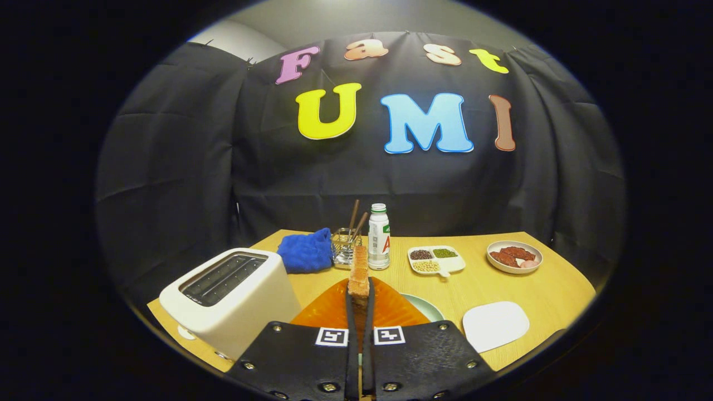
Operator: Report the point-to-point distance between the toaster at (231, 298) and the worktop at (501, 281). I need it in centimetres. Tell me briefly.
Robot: The toaster at (231, 298) and the worktop at (501, 281) sit about 55.6 centimeters from each other.
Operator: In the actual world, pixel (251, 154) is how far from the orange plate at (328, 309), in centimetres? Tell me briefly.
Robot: Pixel (251, 154) and the orange plate at (328, 309) are 95.1 centimeters apart.
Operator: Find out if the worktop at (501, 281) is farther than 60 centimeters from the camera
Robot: no
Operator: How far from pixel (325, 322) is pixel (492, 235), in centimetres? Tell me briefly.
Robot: Pixel (492, 235) and pixel (325, 322) are 79.6 centimeters apart.
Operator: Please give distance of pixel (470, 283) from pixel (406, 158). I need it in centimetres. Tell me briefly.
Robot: Pixel (470, 283) and pixel (406, 158) sit about 53.1 centimeters from each other.
